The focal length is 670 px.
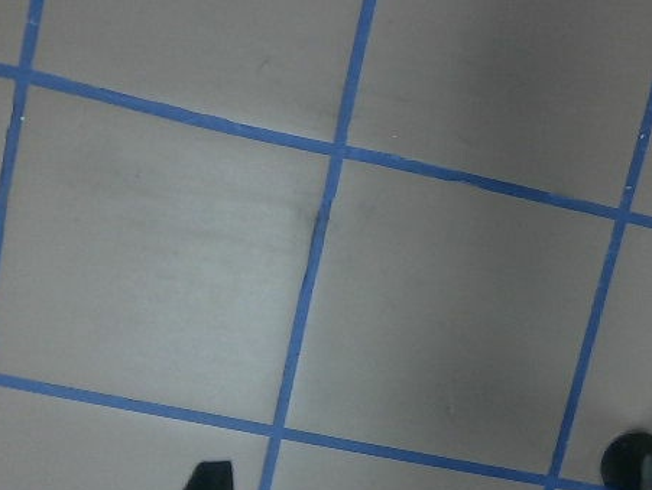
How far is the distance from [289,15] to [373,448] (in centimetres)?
35.7

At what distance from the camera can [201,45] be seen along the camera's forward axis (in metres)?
0.52

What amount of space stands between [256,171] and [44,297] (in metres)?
0.19

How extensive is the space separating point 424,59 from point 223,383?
30.6 centimetres

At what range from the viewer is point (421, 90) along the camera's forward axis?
520mm

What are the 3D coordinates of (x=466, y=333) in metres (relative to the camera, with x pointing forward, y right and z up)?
(0.549, 0.116, -0.073)

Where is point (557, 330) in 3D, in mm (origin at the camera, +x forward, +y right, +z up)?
(549, 194, -72)

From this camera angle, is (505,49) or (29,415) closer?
(505,49)

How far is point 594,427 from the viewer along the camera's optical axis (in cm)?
56.2

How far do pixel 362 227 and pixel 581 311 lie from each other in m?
0.20

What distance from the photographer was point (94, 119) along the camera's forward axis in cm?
52.4

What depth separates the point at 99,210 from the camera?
1.753ft

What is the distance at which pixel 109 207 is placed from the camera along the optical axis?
0.53 meters

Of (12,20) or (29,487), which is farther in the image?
(29,487)

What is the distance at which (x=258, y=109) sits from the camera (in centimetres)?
52.3

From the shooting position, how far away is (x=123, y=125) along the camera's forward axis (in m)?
0.53

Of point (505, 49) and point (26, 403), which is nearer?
point (505, 49)

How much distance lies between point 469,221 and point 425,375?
13.3 cm

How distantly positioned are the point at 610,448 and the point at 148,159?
453 mm

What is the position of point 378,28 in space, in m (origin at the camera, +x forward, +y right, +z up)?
(0.513, 0.040, 0.168)

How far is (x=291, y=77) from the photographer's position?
519 millimetres
